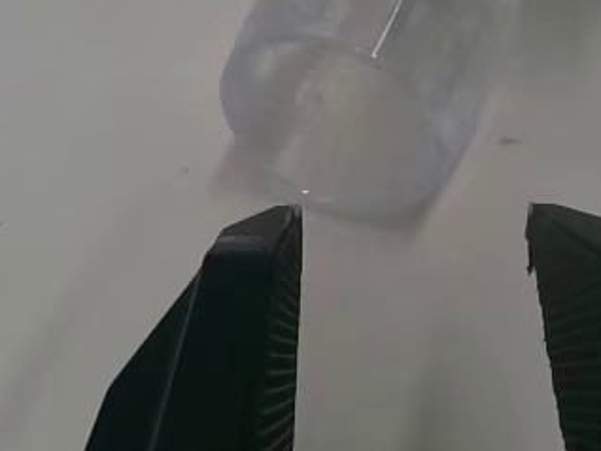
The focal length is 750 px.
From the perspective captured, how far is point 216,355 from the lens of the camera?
7.0 centimetres

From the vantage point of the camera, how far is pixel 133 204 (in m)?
0.206

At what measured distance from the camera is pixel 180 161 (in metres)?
0.214

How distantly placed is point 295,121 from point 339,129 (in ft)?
0.043

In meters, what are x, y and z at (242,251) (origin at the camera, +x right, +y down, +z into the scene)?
(-0.006, 0.003, 0.081)

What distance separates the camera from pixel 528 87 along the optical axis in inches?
8.53

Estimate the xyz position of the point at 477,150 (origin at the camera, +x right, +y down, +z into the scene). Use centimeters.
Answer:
(5.0, -2.1, 20.6)

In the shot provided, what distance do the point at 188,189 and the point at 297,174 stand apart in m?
0.030

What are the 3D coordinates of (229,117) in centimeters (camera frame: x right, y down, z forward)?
(-2.1, -3.2, 22.0)

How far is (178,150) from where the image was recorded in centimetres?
21.6

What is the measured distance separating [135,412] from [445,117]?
15.8cm

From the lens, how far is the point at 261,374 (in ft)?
0.225

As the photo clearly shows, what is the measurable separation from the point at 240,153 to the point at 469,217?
67 mm

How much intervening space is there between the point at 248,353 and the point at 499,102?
0.164 metres

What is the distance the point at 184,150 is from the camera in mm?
216

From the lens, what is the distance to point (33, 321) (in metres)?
0.186

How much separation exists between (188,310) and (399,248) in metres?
0.120

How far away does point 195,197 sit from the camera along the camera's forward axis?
0.676 ft
